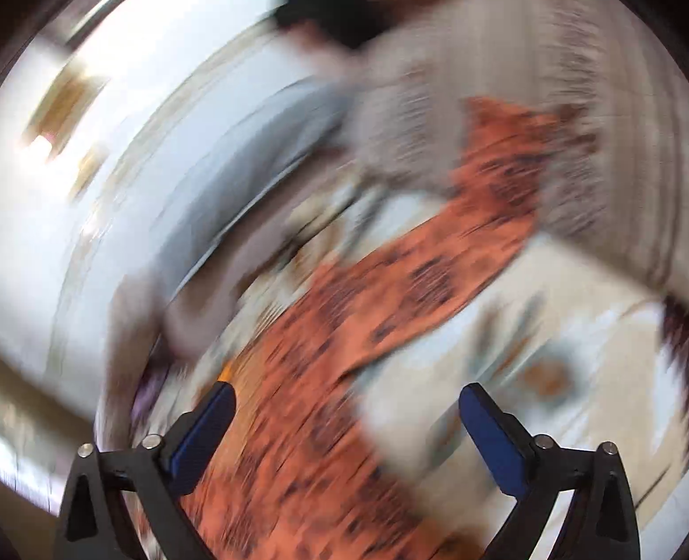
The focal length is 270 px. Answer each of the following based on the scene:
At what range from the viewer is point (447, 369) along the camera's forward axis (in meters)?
0.215

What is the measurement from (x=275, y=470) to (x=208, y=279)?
0.511 metres

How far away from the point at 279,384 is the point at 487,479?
0.881ft

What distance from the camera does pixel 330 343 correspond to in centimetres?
31.6

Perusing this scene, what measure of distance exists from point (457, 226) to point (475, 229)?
2.5cm

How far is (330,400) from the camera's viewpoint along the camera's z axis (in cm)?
26.4

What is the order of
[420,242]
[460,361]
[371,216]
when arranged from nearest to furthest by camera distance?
[460,361] → [420,242] → [371,216]

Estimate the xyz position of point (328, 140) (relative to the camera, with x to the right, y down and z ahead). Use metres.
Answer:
(-0.037, -0.324, 0.569)

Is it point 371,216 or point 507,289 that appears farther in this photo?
point 371,216

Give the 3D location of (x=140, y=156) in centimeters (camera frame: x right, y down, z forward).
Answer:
(-67.9, -43.4, 65.6)

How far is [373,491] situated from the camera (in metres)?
0.174

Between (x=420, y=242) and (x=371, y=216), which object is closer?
(x=420, y=242)

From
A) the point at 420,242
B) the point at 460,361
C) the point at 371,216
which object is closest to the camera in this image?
the point at 460,361

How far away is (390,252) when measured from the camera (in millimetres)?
346

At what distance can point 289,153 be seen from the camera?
539 millimetres

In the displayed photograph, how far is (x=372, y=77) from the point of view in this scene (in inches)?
17.84

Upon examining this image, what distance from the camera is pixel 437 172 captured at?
1.143ft

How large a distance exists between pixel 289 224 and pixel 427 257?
1.164ft

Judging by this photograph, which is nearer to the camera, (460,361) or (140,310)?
(460,361)

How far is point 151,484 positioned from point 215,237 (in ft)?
1.943

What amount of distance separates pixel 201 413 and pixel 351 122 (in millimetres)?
609

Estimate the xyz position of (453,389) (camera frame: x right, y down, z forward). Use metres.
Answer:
(0.091, 0.090, 0.200)

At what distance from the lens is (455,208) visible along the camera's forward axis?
0.313 meters
